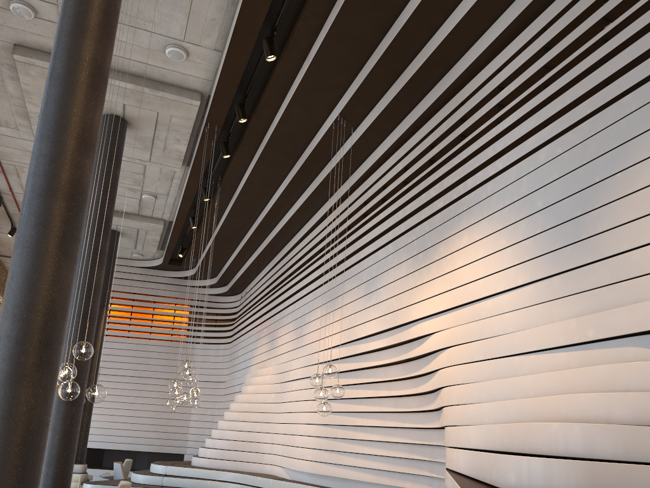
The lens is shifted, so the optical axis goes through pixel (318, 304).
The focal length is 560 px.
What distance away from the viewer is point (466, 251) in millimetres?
5117

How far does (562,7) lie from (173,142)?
20.1 feet

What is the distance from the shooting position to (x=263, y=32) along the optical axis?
6.40 m

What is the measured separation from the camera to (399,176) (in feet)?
23.1

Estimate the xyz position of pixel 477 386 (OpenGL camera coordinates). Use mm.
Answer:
(1306, -667, -4592)

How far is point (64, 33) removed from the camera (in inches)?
146

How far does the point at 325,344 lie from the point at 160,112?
4110 mm

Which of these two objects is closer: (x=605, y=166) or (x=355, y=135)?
(x=605, y=166)

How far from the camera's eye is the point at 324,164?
8.40m

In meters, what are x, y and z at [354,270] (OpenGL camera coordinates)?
(0.49, 0.47, -7.62)

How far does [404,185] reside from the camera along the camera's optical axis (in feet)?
22.1

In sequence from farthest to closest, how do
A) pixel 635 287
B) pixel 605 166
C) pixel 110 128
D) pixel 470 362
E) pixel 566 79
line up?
pixel 110 128 → pixel 470 362 → pixel 566 79 → pixel 605 166 → pixel 635 287

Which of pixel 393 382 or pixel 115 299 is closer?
pixel 393 382

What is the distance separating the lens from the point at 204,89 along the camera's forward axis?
7664mm

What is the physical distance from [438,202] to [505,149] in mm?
1018

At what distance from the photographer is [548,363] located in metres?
3.93

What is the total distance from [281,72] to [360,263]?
2.58 metres

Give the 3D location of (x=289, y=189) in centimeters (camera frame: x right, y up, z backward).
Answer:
(-48, 192, -931)

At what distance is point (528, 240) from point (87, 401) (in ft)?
35.0

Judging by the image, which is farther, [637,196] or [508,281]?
[508,281]

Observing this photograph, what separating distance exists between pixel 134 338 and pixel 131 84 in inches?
383

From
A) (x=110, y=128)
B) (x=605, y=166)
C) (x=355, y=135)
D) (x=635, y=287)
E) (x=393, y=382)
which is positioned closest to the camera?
(x=635, y=287)

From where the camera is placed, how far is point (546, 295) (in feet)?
13.4
